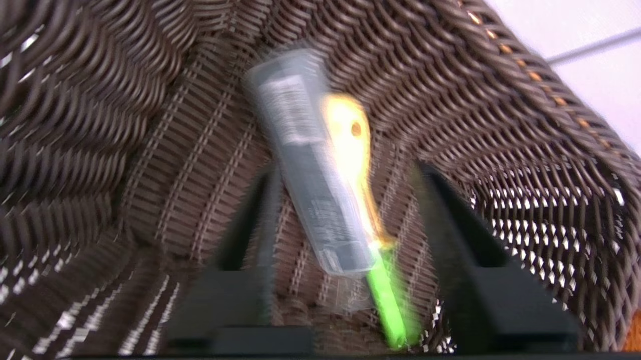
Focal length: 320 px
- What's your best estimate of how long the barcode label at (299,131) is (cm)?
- 3.5 centimeters.
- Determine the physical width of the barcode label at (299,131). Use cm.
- 2.1 centimeters.
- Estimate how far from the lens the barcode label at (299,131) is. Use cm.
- 17.2 centimeters.
